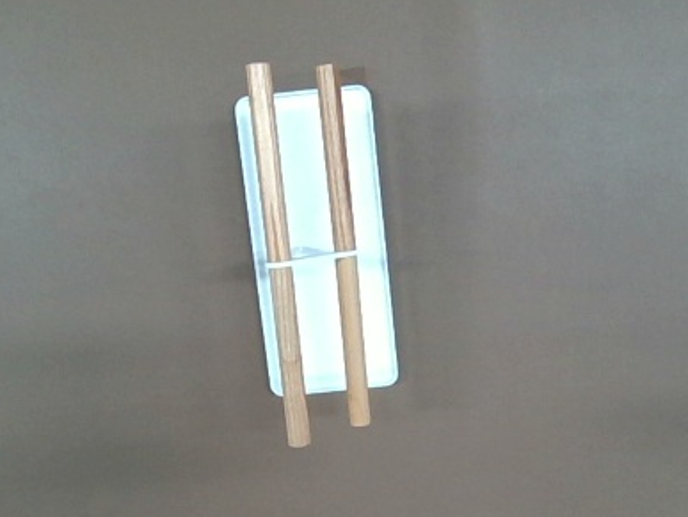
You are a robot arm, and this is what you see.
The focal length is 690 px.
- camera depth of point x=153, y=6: 55.2 cm
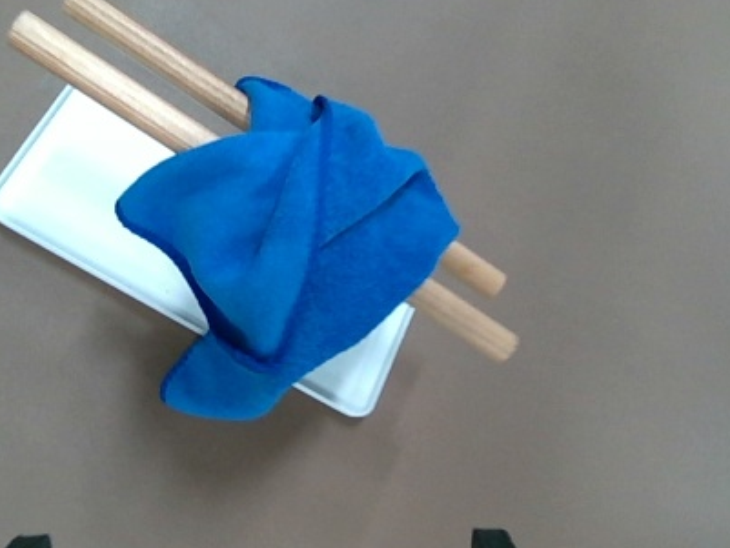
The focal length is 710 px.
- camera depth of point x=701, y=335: 54.5 cm
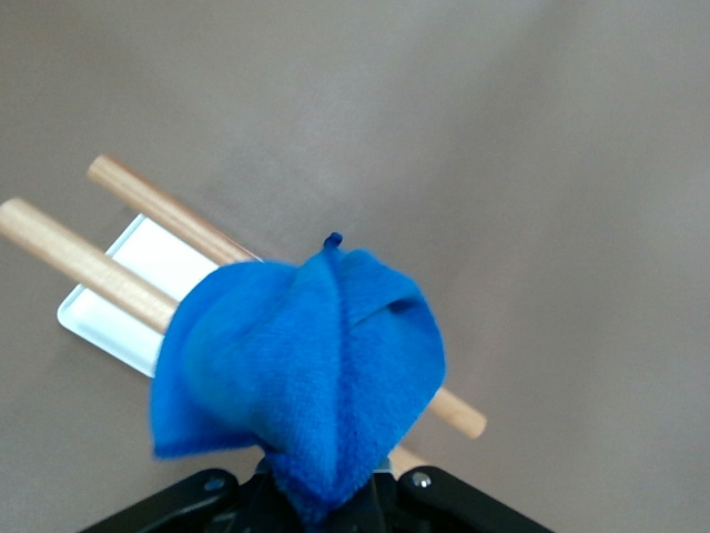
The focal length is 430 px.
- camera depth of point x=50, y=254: 16.1 cm
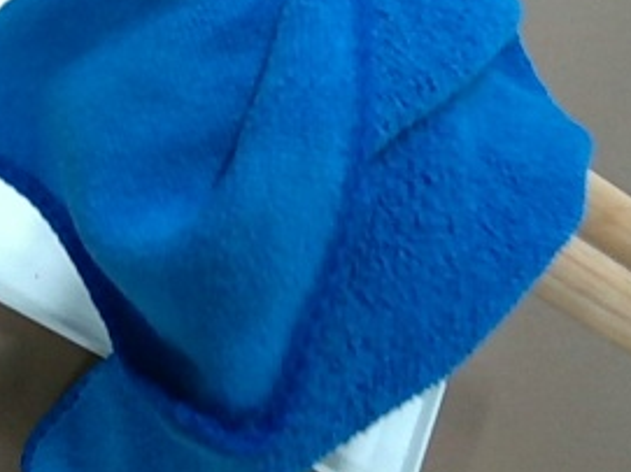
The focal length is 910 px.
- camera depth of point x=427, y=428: 30.6 cm
